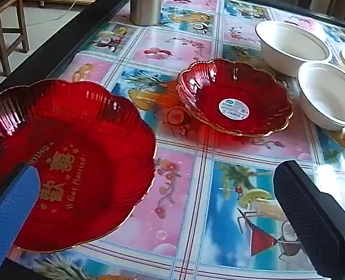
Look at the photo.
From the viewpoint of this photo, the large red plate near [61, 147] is 295 millimetres away.
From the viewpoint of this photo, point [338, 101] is 396 millimetres away.
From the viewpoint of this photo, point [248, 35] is 556 millimetres away.
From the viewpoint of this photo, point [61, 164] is 280 millimetres away.
